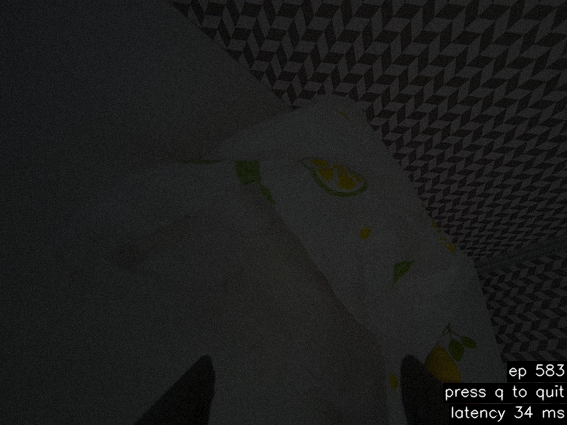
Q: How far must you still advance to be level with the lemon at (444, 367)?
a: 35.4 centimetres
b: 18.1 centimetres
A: b
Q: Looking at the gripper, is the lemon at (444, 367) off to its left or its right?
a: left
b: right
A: b
